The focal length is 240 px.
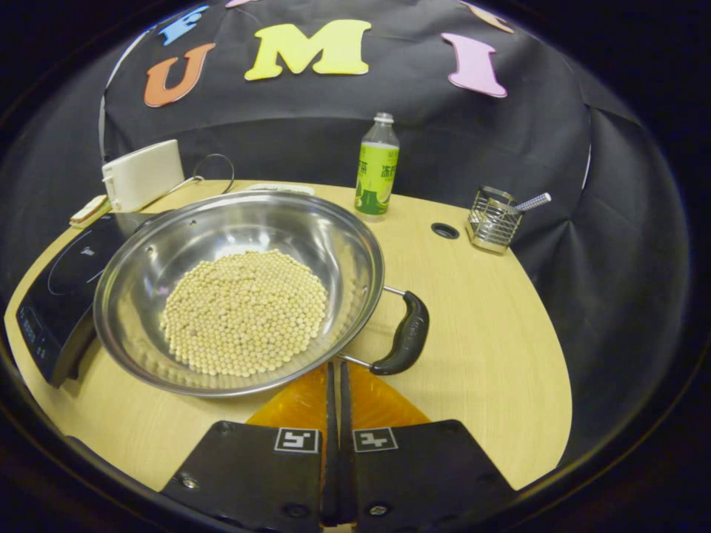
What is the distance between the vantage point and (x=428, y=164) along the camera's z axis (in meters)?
0.583

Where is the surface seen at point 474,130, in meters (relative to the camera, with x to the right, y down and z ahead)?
(0.336, -0.420, 0.492)

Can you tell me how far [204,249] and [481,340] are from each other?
13.46 inches

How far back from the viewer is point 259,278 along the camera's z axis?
23.8 centimetres

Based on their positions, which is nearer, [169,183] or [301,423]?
[301,423]

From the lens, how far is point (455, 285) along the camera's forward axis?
0.295 m

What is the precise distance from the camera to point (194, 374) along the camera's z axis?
0.137 m

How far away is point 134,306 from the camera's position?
0.514 ft

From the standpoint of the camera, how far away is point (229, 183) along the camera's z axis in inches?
20.80

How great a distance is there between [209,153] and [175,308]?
25.93 inches

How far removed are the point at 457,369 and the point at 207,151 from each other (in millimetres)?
856

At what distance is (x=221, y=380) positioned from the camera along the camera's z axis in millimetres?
141

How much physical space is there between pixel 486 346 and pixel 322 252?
21.5 cm

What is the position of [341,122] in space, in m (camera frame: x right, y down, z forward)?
(-0.028, -0.437, 0.528)

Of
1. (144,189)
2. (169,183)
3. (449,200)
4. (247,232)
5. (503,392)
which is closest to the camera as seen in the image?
(503,392)

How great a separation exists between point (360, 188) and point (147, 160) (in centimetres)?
50.3

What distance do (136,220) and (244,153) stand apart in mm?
438

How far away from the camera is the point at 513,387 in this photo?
171mm

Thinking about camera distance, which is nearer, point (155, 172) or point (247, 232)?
point (247, 232)

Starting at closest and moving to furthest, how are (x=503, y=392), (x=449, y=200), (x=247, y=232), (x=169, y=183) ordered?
(x=503, y=392)
(x=247, y=232)
(x=169, y=183)
(x=449, y=200)

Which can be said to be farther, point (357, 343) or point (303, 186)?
point (303, 186)

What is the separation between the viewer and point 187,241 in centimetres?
23.4

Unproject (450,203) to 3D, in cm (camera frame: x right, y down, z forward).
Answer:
(28.6, -21.3, 64.8)
